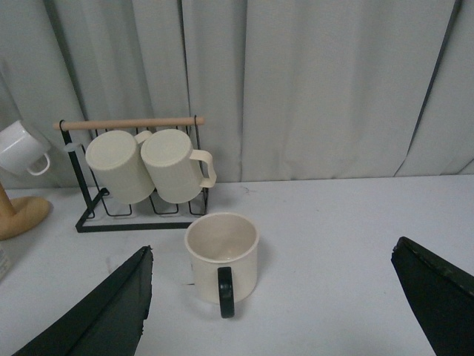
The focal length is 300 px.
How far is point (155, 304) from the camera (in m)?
0.388
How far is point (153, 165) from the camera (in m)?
0.416
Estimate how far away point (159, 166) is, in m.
0.415
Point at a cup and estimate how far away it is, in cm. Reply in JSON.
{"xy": [221, 240], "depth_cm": 43.5}
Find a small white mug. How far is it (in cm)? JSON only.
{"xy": [24, 144], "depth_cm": 48.0}
